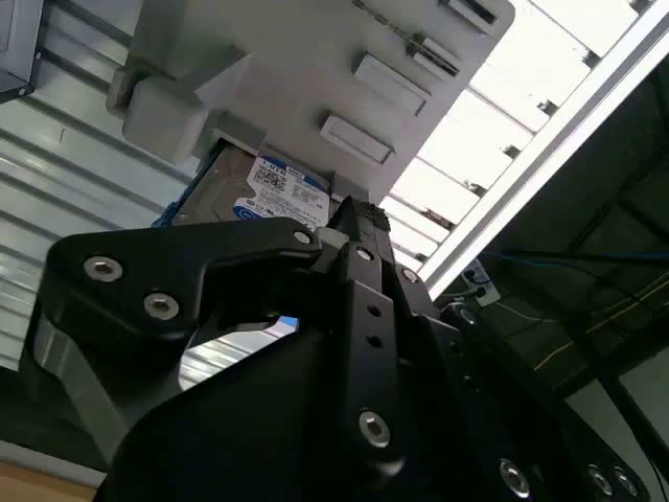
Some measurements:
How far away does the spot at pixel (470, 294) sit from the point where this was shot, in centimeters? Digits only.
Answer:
141.5
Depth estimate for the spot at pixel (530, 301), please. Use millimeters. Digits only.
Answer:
1440
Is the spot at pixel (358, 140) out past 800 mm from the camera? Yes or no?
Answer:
No
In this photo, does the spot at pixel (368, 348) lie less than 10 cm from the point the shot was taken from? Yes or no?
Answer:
Yes
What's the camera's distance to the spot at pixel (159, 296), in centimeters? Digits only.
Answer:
7.2
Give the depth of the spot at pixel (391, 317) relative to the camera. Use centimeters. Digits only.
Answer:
9.4
